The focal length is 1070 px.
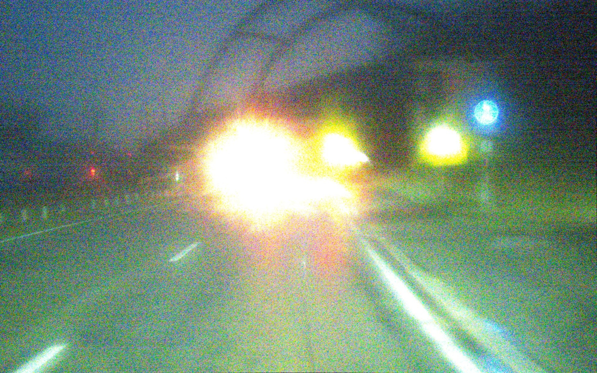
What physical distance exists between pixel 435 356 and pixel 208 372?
7.23 ft

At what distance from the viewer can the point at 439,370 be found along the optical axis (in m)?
8.61

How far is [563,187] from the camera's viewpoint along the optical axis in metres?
28.2

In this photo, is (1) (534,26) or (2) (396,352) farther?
(1) (534,26)

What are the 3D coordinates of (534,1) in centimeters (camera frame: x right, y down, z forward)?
(617, -466, 2756)

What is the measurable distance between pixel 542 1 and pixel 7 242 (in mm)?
14862

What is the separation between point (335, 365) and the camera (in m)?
8.58

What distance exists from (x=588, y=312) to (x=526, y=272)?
17.0m

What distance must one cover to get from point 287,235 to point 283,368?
17566mm

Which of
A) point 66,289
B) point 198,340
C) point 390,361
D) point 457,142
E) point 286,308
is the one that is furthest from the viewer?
point 457,142

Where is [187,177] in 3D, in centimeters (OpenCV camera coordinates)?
(-529, -24, 5188)

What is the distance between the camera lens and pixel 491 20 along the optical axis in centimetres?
2775

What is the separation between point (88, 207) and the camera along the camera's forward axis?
105ft

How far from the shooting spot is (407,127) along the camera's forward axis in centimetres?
3619

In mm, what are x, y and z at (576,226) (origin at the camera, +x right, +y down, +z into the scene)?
(5868, 918, 22298)

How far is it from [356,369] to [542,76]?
20631 mm

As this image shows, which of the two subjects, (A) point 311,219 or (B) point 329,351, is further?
(A) point 311,219

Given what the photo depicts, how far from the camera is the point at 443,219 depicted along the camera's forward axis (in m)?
36.1

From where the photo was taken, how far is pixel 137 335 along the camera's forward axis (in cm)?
1037

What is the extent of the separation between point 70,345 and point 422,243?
2711cm

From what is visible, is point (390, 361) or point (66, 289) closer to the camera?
point (390, 361)

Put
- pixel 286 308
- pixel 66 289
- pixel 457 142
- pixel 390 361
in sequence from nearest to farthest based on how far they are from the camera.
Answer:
pixel 390 361 < pixel 286 308 < pixel 66 289 < pixel 457 142

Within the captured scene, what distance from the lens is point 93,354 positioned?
8.92 metres
